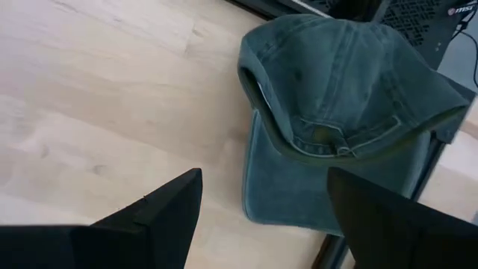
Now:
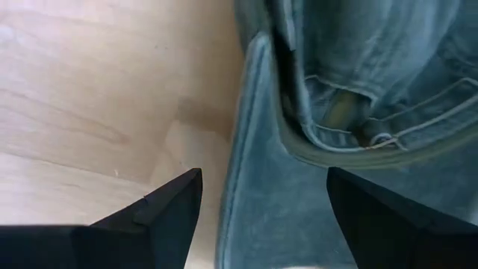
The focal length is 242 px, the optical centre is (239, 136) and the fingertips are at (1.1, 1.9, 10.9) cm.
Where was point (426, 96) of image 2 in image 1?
[375, 124]
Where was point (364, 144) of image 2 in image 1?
[334, 153]
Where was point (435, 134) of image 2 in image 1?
[373, 148]
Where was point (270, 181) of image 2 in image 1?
[271, 169]
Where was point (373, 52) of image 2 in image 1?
[322, 105]
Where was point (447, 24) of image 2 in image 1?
[369, 88]
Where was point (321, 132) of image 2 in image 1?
[306, 146]
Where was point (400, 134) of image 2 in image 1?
[354, 148]
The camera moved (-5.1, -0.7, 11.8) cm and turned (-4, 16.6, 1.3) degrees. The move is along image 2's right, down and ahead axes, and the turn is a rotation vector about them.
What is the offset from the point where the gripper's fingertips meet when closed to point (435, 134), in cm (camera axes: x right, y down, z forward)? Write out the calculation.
Match in image 1: (373, 148)
Lens distortion: small
Corrected for the turn = (373, 148) rotated by (4, -16.6, -1.3) degrees = (292, 129)
Shift in x = 292 - 435 = -143 px
Pixels from centre = 292 - 239 = 53 px
Depth = (focal length * move right - pixels from centre * move ahead) / shift = (242 * (-5.1) - 53 * 11.8) / (-143) = (-1234.2 - 625.4) / (-143) = -1859.6 / (-143) = 13.0 cm
Right of the camera ~ 10.7 cm
Down from the camera ~ -0.1 cm
Offset = (right, down, depth) - fingertips = (10.7, -0.1, 13.0) - (1.1, 1.9, 10.9) = (9.6, -2.0, 2.1) cm
Between the fingers? no
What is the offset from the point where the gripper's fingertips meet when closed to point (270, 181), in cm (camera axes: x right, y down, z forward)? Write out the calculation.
Match in image 1: (271, 169)
Lens distortion: small
Corrected for the turn = (271, 169) rotated by (4, -16.6, -1.3) degrees = (201, 152)
Shift in x = 201 - 270 = -69 px
Pixels from centre = 201 - 239 = -38 px
Depth = (focal length * move right - pixels from centre * move ahead) / shift = (242 * (-5.1) - (-38) * 11.8) / (-69) = (-1234.2 - (-448.4)) / (-69) = -785.8 / (-69) = 11.4 cm
Right of the camera = (x - centre x) * depth / focal length = (270 - 239) * 11.4 / 242 = 1.5 cm
Down from the camera = (y - centre y) * depth / focal length = (181 - 136) * 11.4 / 242 = 2.1 cm
Offset = (right, down, depth) - fingertips = (1.5, 2.1, 11.4) - (1.1, 1.9, 10.9) = (0.4, 0.2, 0.5) cm
Between the fingers? yes
